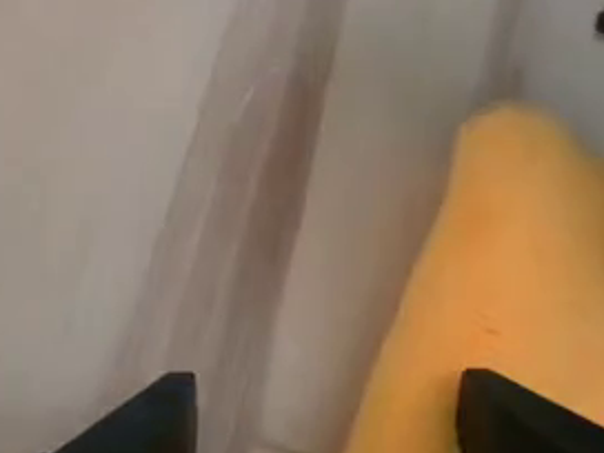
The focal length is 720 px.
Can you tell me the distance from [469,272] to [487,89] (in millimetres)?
56

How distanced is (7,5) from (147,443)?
0.294ft

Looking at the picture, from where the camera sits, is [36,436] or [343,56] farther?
[343,56]

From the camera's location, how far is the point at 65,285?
11.6cm

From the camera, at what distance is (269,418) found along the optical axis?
4.82 inches

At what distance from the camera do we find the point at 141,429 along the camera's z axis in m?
0.08

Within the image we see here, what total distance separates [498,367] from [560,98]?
83mm

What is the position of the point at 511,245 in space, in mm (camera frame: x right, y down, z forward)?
(40, 4, 141)

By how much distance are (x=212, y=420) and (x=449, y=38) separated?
0.349 ft

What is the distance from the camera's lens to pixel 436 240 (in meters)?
0.14

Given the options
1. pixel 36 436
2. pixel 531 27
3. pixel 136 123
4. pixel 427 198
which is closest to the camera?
pixel 36 436

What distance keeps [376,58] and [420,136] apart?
2.0 cm

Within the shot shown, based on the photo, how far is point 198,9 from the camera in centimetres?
14.7

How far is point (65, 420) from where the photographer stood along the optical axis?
0.355 feet

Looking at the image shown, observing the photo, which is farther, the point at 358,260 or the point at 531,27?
the point at 531,27

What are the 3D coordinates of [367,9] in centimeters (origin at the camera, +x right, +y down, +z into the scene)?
(1.4, -4.8, 16.6)

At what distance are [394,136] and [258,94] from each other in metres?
0.03

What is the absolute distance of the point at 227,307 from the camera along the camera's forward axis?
12.7 centimetres

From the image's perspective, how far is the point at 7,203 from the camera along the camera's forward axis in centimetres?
11.7

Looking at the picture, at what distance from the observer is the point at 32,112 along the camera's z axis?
124 millimetres

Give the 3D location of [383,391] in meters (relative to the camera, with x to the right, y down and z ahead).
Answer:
(0.014, 0.029, 0.125)

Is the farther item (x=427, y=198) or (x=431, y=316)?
(x=427, y=198)

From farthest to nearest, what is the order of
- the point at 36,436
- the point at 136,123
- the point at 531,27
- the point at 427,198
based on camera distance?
1. the point at 531,27
2. the point at 427,198
3. the point at 136,123
4. the point at 36,436
